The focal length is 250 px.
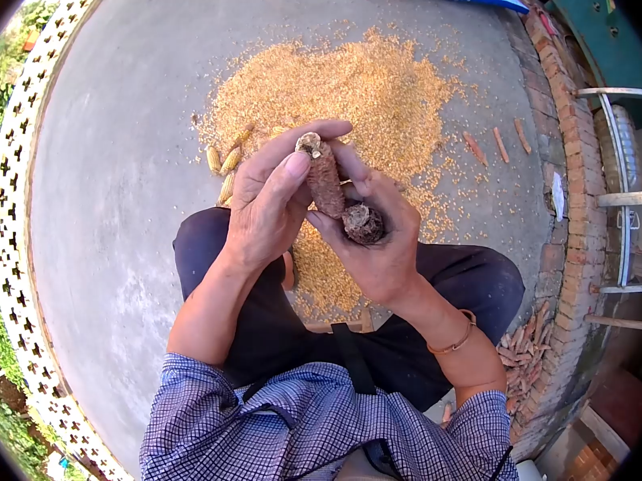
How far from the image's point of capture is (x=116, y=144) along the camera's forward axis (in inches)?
32.12

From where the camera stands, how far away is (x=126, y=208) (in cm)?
83.4

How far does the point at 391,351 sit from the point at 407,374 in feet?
0.165

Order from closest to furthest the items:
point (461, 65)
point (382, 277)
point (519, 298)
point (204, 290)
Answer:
point (382, 277) < point (204, 290) < point (519, 298) < point (461, 65)

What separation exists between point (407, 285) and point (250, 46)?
1.008m

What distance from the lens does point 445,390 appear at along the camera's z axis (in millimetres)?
335

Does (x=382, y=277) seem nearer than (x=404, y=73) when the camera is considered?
Yes

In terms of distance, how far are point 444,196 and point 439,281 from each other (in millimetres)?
446

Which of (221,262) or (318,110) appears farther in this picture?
(318,110)

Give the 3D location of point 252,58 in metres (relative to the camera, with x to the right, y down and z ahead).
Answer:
(-0.256, -0.687, 0.722)

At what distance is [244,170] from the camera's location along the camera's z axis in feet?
0.549

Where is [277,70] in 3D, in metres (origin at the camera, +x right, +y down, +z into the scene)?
(-0.154, -0.606, 0.717)

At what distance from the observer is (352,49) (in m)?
0.678

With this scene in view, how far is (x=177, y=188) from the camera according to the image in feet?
2.593

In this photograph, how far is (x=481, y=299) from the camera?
0.938 feet

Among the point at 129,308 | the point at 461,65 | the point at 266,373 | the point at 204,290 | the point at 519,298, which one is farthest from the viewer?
the point at 129,308

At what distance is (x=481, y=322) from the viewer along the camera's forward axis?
0.935 ft

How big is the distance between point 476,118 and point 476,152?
135 millimetres

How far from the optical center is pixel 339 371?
1.160 ft

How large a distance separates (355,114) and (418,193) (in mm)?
309

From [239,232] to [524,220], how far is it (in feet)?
3.129

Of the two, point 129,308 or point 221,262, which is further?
point 129,308

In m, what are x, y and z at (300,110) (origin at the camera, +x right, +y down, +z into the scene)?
(-0.064, -0.420, 0.720)
